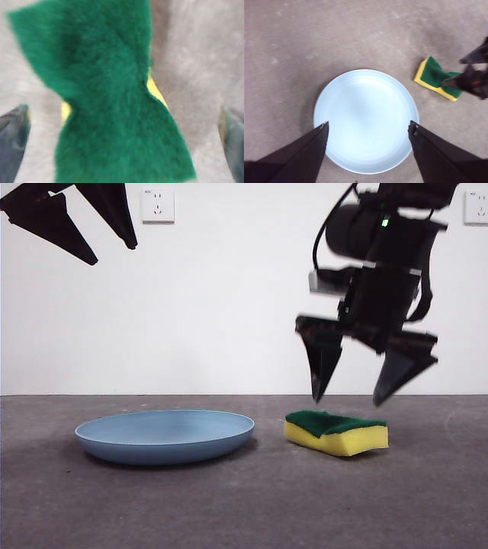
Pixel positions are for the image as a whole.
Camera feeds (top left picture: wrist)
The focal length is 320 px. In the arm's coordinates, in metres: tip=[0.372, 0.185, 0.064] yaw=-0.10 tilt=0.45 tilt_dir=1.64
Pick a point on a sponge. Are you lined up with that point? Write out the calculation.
Sponge: pixel (106, 95)
Going straight down, the gripper lands at: (127, 108)
Gap right in the picture ≈ -0.010 m
Gap up in the picture ≈ 0.006 m
Picture right, in the arm's axes = (cos(yaw), sin(yaw)) = (cos(-0.10), sin(-0.10)) = (0.995, -0.100)
Picture up, in the arm's axes = (-sin(yaw), cos(yaw)) = (0.100, 0.995)
Move = gap right * picture right + gap up * picture up = -0.010 * (0.995, -0.100) + 0.006 * (0.100, 0.995) = (-0.009, 0.007) m
New position = tip + move = (0.372, 0.185) + (-0.009, 0.007) = (0.363, 0.192) m
Distance to move = sqrt((-0.009)^2 + 0.007^2) = 0.011 m
Lined up (within 0.02 m)? 0.011 < 0.02, so yes
